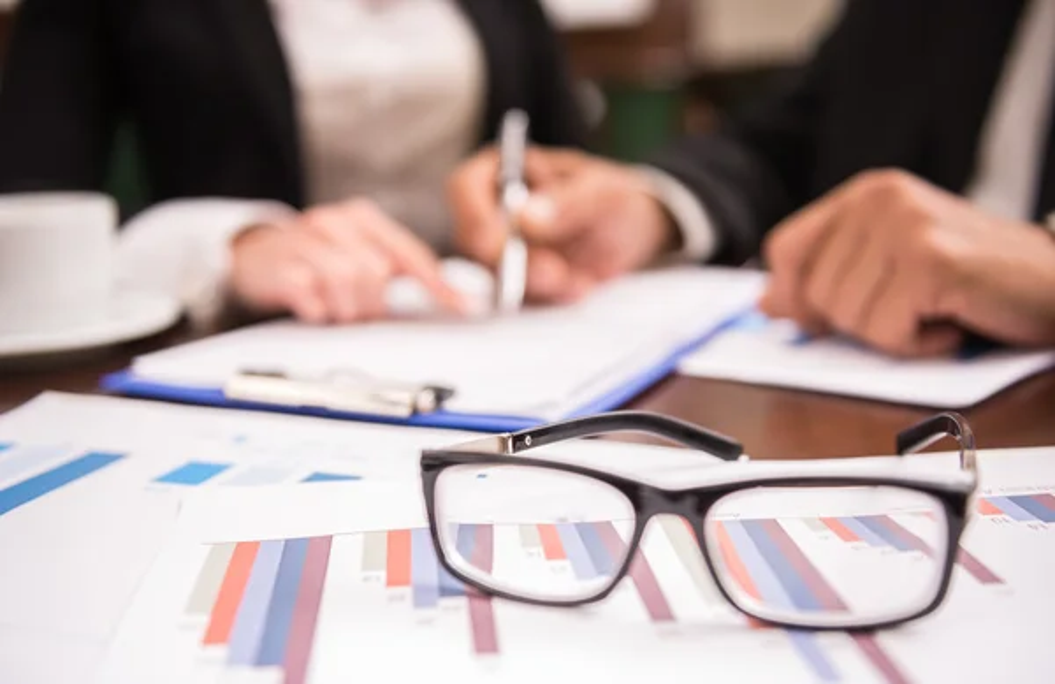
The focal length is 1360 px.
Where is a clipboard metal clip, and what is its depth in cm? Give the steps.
Pixel: (338, 392)
Edge pixels: (224, 385), (449, 398)
Size in the image = √((449 - 224)² + (398 - 385)²) = 225 px
True size ≈ 8.5 cm
Depth = focal length × true size / size in the image = 1360 × 8.5 / 225 = 51.4 cm
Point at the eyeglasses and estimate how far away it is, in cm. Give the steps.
Pixel: (727, 512)
Edge pixels: (426, 502), (959, 533)
Size in the image = √((959 - 426)² + (533 - 502)²) = 534 px
True size ≈ 15.5 cm
Depth = focal length × true size / size in the image = 1360 × 15.5 / 534 = 39.5 cm
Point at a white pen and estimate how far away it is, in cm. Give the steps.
Pixel: (510, 211)
Edge pixels: (509, 312), (514, 109)
Size in the image = √((514 - 509)² + (312 - 109)²) = 203 px
True size ≈ 11.2 cm
Depth = focal length × true size / size in the image = 1360 × 11.2 / 203 = 75.0 cm
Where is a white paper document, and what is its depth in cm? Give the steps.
Pixel: (491, 347)
Edge pixels: (138, 373), (755, 294)
Size in the image = √((755 - 138)² + (373 - 294)²) = 622 px
True size ≈ 26.6 cm
Depth = focal length × true size / size in the image = 1360 × 26.6 / 622 = 58.2 cm
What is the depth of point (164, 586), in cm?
38.8
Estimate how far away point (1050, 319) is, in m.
0.559
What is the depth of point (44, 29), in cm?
89.6
